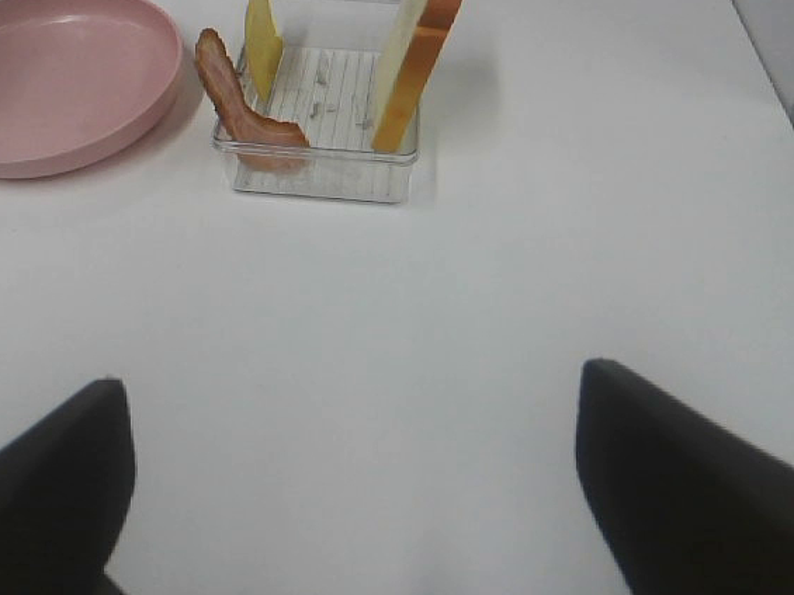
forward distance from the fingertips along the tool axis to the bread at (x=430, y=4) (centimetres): 34.0
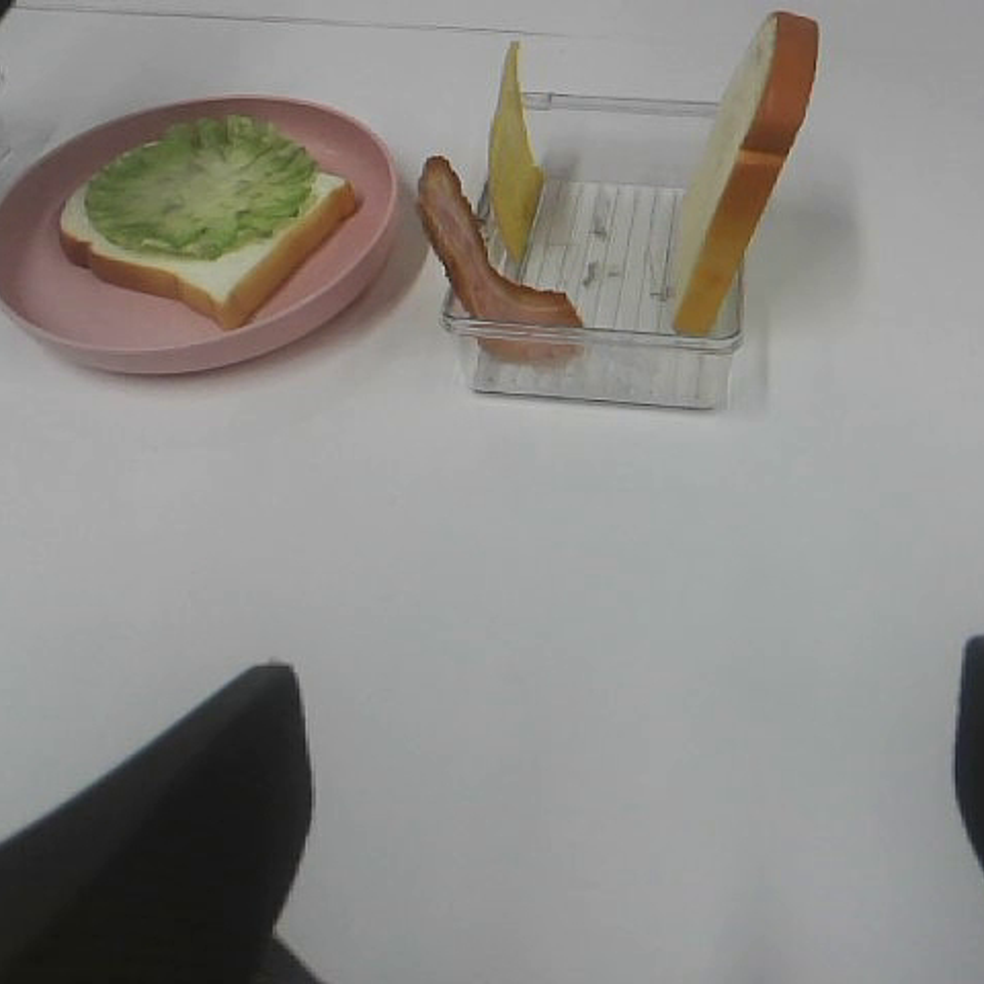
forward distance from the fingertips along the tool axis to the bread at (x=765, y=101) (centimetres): 33.9
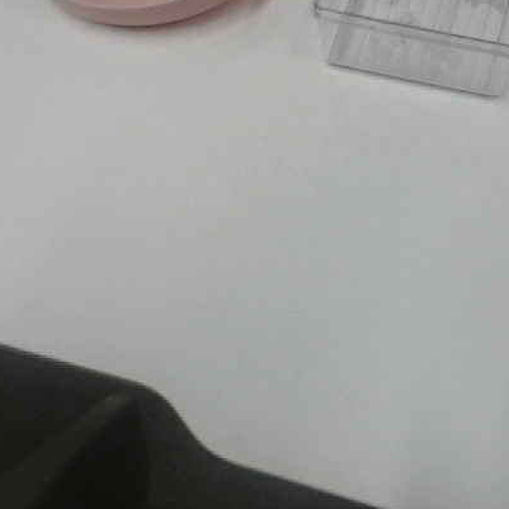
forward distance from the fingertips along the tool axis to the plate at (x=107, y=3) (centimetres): 38.7
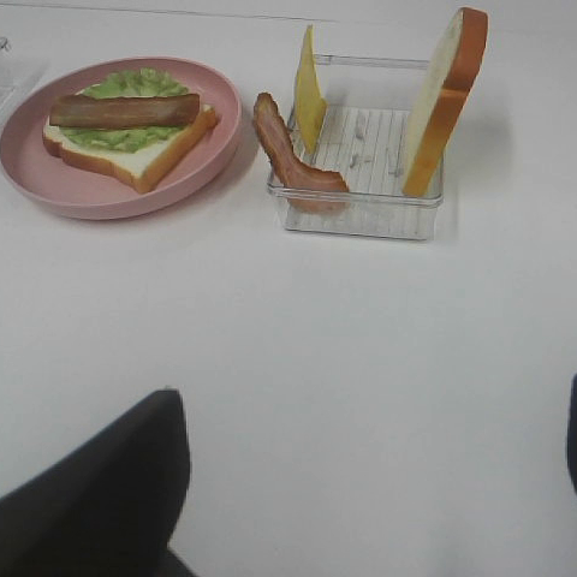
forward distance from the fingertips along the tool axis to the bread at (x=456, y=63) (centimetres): 33.9
